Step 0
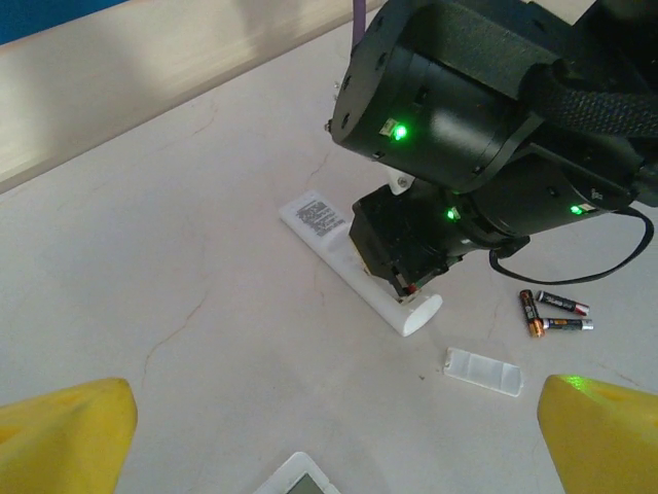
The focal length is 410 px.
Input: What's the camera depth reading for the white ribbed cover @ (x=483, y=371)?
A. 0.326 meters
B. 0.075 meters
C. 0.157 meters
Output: A
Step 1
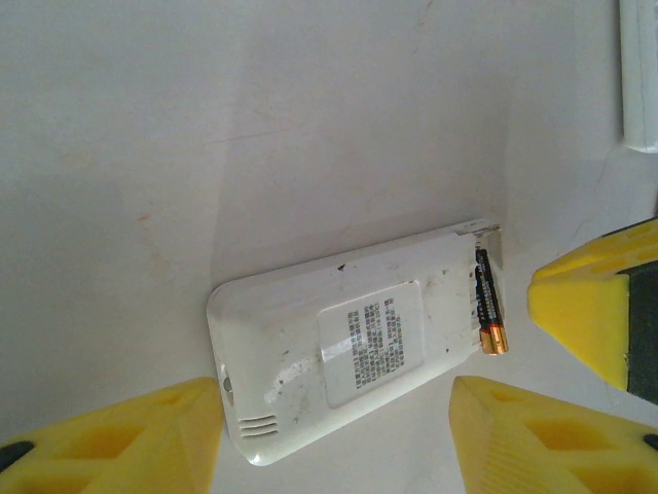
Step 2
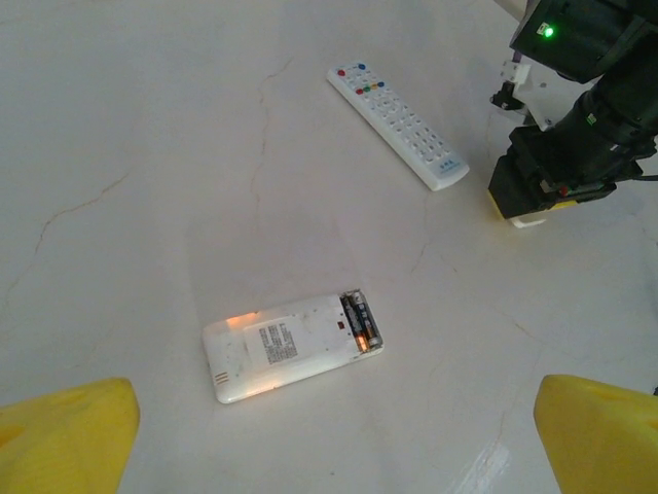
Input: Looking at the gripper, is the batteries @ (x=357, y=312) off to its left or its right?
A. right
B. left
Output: A
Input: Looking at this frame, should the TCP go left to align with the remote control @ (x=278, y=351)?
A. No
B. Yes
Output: B
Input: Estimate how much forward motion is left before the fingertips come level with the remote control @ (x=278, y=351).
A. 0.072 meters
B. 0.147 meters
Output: B
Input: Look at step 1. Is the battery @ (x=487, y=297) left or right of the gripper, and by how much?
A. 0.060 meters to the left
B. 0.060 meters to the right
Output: B
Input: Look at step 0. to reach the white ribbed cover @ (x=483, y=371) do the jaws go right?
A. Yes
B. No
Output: A
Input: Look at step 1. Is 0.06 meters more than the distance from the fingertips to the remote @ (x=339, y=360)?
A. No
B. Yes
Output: B
